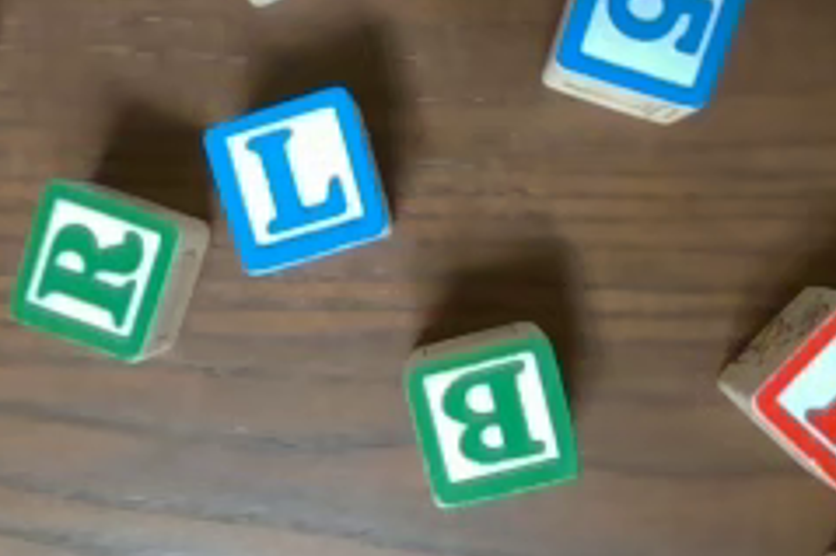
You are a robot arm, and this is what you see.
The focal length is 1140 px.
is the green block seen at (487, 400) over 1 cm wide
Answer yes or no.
Yes
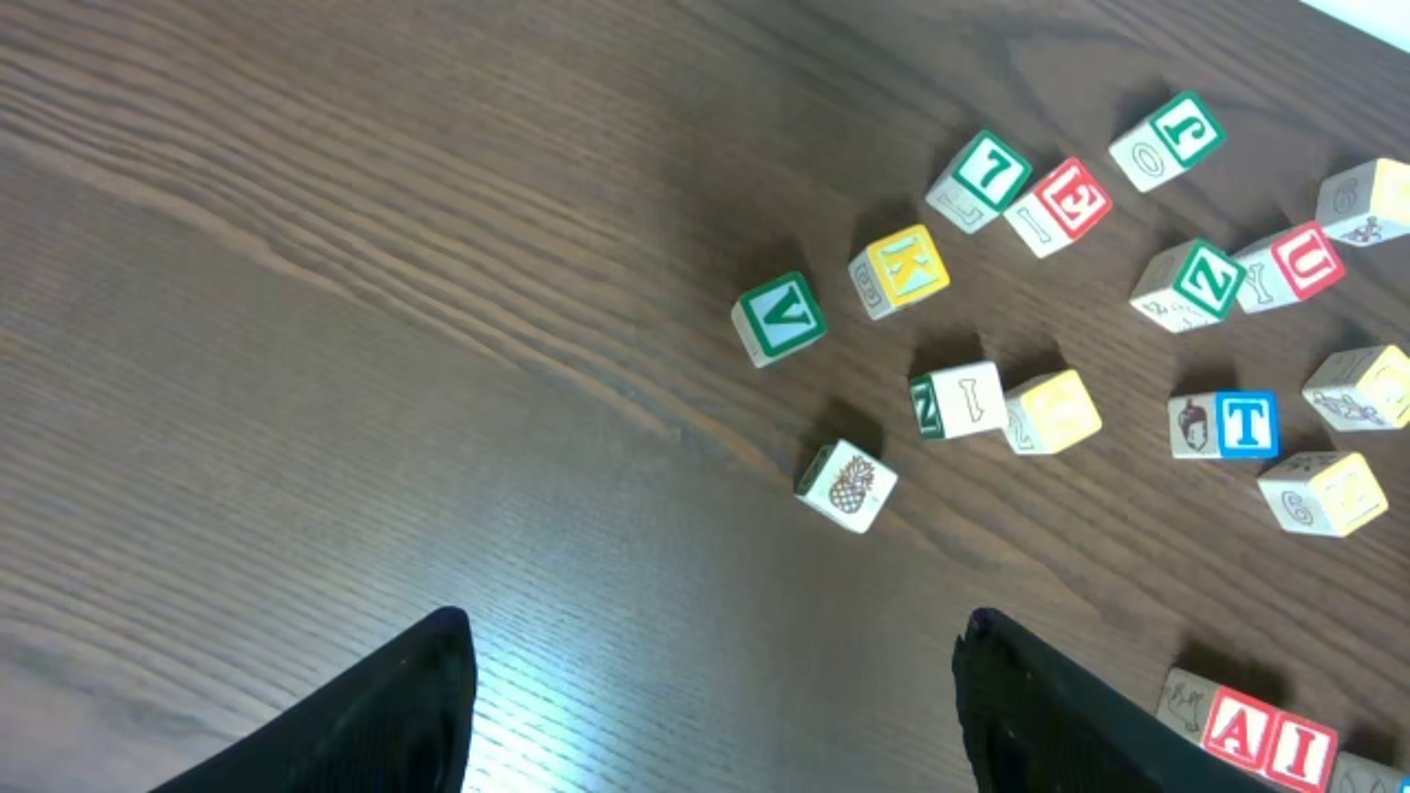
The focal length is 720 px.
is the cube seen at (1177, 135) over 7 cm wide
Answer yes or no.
No
